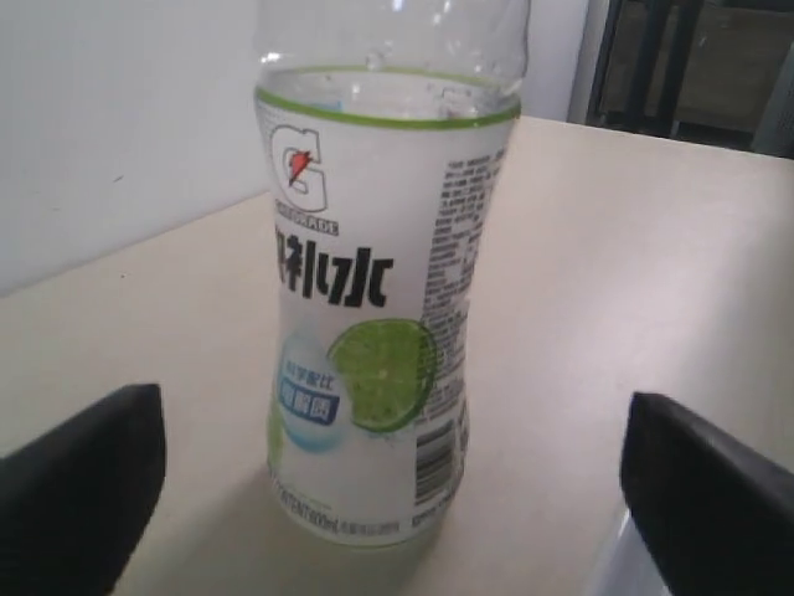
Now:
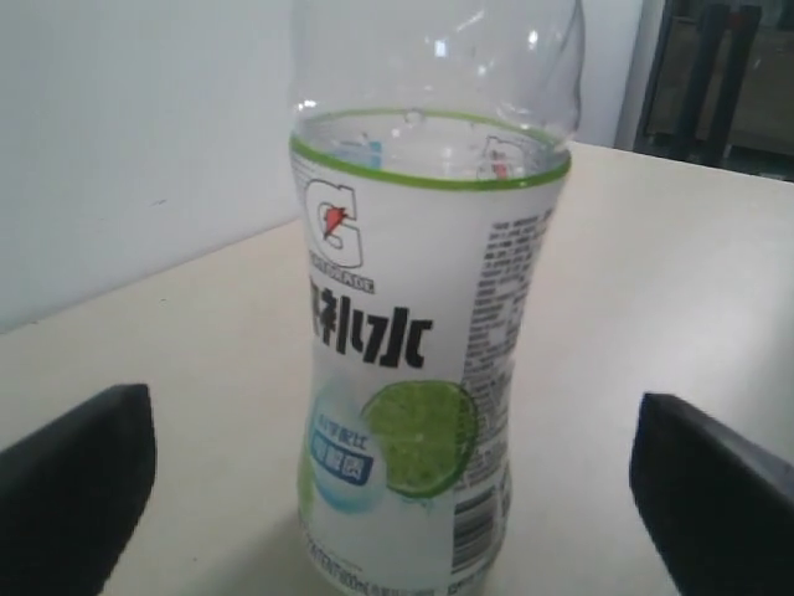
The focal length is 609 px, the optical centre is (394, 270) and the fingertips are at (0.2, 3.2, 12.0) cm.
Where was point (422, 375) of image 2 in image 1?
[384, 314]
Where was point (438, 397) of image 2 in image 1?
[400, 335]
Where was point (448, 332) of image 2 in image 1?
[408, 270]
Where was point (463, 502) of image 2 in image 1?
[424, 435]
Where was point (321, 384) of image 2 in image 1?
[288, 331]
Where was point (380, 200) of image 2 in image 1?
[343, 142]
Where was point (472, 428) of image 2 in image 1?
[431, 364]
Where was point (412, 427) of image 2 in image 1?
[376, 365]
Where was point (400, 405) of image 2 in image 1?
[364, 344]
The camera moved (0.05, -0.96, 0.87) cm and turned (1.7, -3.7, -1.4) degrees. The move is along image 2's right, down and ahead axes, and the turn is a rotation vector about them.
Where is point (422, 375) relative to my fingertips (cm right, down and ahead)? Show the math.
Match in image 1: (384, 314)
Lens distortion: small
Without the rotation = (384, 314) rotated by (-1.7, 3.7, 1.4) degrees = (422, 332)
Shift in y = 332 - 375 = -43 px
Pixels from centre = 332 - 270 = 62 px
Depth = (focal length * move down - pixels from centre * move ahead) / shift = (609 * (-0.96) - 62 * 0.87) / (-43) = (-584.64 - 53.94) / (-43) = -638.58 / (-43) = 14.9 cm
Right of the camera = (x - centre x) * depth / focal length = (422 - 394) * 14.9 / 609 = 0.7 cm
Down from the camera = (y - centre y) * depth / focal length = (375 - 270) * 14.9 / 609 = 2.6 cm
From the fingertips = (right, down, depth) - fingertips = (0.7, 2.6, 14.9) - (0.2, 3.2, 12.0) = (0.5, -0.6, 2.9) cm
If I closed now, would that point be between the fingertips? no
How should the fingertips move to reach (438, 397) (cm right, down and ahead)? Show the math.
Match in image 1: (400, 335)
Lens distortion: small
Without the rotation = (400, 335) rotated by (-1.7, 3.7, 1.4) degrees = (438, 354)
Shift in y = 354 - 397 = -43 px
Pixels from centre = 354 - 270 = 84 px
Depth = (focal length * move down - pixels from centre * move ahead) / shift = (609 * (-0.96) - 84 * 0.87) / (-43) = (-584.64 - 73.08) / (-43) = -657.72 / (-43) = 15.3 cm
Right of the camera = (x - centre x) * depth / focal length = (438 - 394) * 15.3 / 609 = 1.1 cm
Down from the camera = (y - centre y) * depth / focal length = (397 - 270) * 15.3 / 609 = 3.2 cm
From the fingertips = (right, down, depth) - fingertips = (1.1, 3.2, 15.3) - (0.2, 3.2, 12.0) = (0.9, 0.0, 3.3) cm
If I closed now, would that point be between the fingertips? no
